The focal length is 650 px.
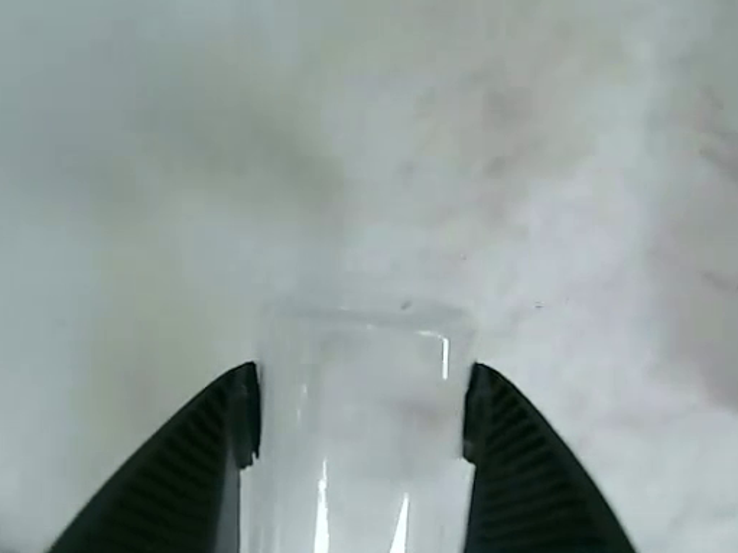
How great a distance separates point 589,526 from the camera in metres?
0.089

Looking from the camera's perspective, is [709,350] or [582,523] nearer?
[582,523]

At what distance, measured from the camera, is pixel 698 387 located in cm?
18.6

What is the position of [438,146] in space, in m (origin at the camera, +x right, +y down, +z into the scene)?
(0.017, -0.032, 0.159)

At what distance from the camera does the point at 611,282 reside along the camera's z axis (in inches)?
6.84

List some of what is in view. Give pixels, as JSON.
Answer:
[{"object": "clear bottle", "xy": [358, 445]}]

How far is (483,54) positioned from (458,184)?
0.030m

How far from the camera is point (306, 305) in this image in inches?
6.65

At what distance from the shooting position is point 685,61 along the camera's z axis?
0.522ft

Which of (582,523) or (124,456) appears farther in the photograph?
(124,456)

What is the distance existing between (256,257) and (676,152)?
0.355ft

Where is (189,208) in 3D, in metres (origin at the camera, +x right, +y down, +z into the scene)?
(-0.044, -0.017, 0.159)

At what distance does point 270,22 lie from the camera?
14.8 centimetres

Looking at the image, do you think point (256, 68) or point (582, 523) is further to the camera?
point (256, 68)

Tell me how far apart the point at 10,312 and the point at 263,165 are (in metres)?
0.075

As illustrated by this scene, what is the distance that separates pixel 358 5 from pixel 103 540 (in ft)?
0.394

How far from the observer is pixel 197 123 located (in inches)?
6.03

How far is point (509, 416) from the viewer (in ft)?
0.395
